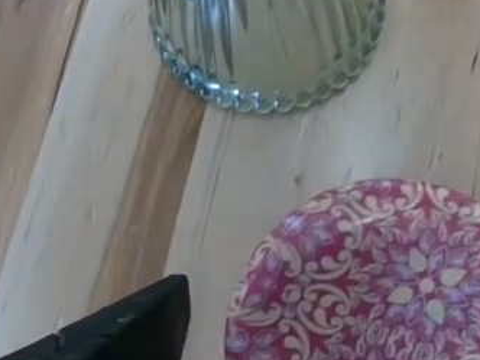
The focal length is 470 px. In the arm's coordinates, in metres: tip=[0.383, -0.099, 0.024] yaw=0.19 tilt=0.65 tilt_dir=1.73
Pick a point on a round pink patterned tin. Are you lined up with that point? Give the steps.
Round pink patterned tin: at (395, 320)
Going straight down, the gripper lands at: (354, 307)
Error right in the picture ~ 0.005 m
Error up in the picture ~ -0.005 m
Picture right, in the arm's axes = (cos(yaw), sin(yaw)) = (cos(0.19), sin(0.19)) = (0.982, 0.189)
Picture up, in the arm's axes = (-sin(yaw), cos(yaw)) = (-0.189, 0.982)
Move = error right * picture right + error up * picture up = 0.005 * (0.982, 0.189) + (-0.005) * (-0.189, 0.982) = (0.006, -0.004) m
New position = tip + move = (0.383, -0.099) + (0.006, -0.004) = (0.389, -0.103) m
Distance to move = sqrt(0.006**2 + (-0.004)**2) = 0.007 m
Lined up (within 0.02 m)? 0.007 < 0.02, so yes
